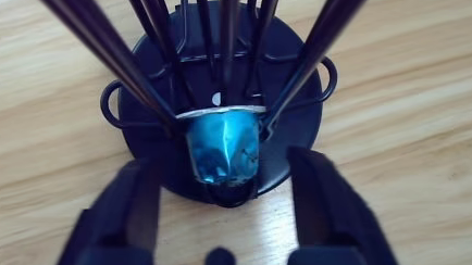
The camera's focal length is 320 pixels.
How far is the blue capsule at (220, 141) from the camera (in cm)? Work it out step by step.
Real size ≈ 3.3 cm
Edges: (220, 108), (220, 185)
Apparent size = 185 - 108 = 77 px
Depth = focal length · real size / apparent size = 320 · 3.3 / 77 = 13.7 cm
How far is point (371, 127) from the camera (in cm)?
17.9
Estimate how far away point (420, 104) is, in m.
0.179
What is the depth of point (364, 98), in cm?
17.9
